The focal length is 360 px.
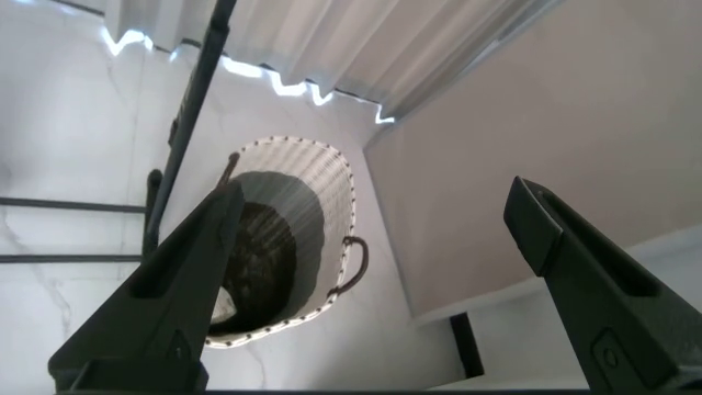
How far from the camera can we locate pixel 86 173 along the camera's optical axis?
95.5 centimetres

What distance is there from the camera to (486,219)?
1194mm

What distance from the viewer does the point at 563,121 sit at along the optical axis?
105.1cm

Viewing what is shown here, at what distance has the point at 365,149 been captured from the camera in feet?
5.423

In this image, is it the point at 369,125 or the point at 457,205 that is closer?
the point at 457,205

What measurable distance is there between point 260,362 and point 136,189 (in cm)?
61.0

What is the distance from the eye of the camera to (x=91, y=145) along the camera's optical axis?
3.245 feet

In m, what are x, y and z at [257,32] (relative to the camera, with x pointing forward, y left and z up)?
(1.304, 0.334, 0.603)

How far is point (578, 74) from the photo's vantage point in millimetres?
1035

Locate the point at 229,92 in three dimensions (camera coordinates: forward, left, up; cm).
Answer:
(133.2, 44.4, 38.8)

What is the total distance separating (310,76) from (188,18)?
1.717 feet

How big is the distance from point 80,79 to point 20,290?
61.8 centimetres

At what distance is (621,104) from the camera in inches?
37.31

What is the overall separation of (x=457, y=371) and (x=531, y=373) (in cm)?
29.3

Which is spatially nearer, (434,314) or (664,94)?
(664,94)

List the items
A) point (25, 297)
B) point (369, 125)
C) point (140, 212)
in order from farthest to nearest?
point (369, 125)
point (140, 212)
point (25, 297)

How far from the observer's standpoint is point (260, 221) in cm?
107.4

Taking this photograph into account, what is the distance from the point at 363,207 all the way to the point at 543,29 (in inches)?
35.16

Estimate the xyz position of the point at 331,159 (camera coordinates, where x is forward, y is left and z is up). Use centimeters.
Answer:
(91.6, 4.1, 9.3)

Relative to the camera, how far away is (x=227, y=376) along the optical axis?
0.939 m

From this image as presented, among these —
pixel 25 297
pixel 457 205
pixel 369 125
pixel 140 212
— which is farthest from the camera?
pixel 369 125

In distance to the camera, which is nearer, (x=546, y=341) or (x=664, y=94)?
(x=664, y=94)

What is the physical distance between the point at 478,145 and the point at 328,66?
27.32 inches
